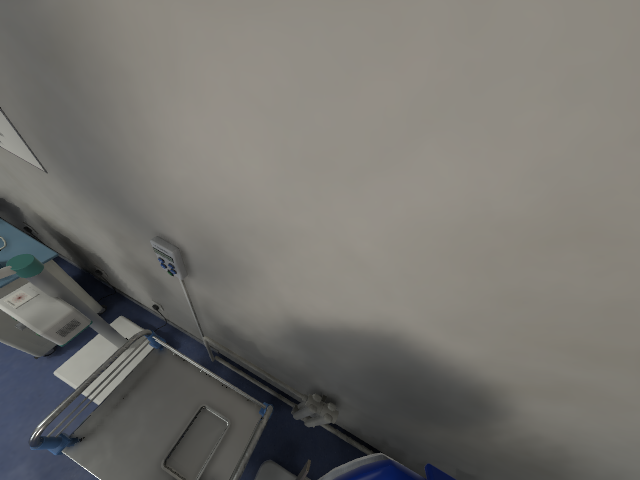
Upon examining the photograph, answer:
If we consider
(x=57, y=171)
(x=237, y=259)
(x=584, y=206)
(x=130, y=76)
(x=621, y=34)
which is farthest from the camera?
(x=57, y=171)

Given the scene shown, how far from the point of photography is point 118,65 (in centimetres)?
45.2

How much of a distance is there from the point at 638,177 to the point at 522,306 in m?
0.254

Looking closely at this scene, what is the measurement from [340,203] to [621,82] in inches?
13.55

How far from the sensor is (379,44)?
0.899 feet

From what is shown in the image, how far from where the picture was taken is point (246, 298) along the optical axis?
0.919 m

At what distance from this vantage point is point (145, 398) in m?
0.935

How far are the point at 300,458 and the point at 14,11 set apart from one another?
228.2 centimetres

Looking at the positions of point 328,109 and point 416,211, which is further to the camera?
point 416,211

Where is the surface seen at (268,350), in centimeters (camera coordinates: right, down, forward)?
(-28.0, 60.1, 124.1)

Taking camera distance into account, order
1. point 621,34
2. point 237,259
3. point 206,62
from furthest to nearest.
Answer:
point 237,259 > point 206,62 > point 621,34

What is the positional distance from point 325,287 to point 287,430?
158.3 centimetres

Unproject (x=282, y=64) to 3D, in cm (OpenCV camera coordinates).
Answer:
(-5.4, -25.4, 33.1)

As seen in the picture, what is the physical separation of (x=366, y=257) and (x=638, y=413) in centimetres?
63.2

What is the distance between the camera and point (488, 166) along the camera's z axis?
30.6cm

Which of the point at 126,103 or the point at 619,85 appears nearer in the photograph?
the point at 619,85

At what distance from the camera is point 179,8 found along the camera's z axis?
0.340 m

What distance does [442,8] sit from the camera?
23.6 cm

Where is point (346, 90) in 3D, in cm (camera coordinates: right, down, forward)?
(3.7, -20.8, 31.8)

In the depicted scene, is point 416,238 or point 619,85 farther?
point 416,238

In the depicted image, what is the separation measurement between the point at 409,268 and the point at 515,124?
0.286m

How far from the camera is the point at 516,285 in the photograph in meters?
0.398

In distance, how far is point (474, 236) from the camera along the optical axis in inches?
14.73
